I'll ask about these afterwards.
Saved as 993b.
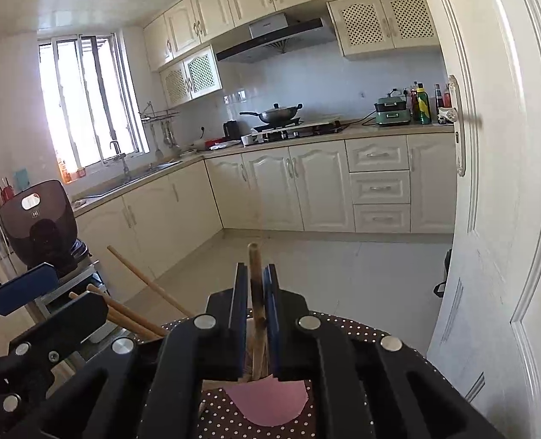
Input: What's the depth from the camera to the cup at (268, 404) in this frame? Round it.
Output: 0.2 metres
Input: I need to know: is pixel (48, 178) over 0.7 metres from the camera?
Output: Yep
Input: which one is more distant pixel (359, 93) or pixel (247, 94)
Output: Pixel (247, 94)
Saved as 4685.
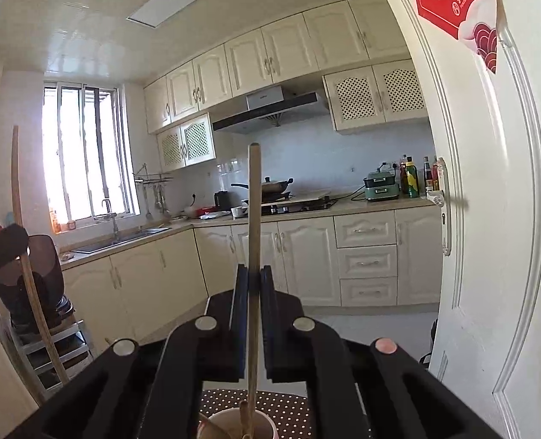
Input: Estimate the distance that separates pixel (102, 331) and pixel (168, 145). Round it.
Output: 1.9 metres
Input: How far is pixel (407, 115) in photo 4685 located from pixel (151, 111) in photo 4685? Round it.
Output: 2.3 metres
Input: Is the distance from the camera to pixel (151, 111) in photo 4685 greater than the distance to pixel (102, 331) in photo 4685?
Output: Yep
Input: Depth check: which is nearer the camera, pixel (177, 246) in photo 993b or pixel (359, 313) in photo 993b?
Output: Pixel (359, 313) in photo 993b
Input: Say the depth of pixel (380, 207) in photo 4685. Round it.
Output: 1.5 metres
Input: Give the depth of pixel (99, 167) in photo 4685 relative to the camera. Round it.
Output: 2.0 metres
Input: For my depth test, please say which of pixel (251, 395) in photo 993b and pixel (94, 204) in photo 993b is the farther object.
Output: Pixel (94, 204) in photo 993b
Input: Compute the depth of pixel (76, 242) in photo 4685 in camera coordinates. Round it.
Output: 1.7 metres
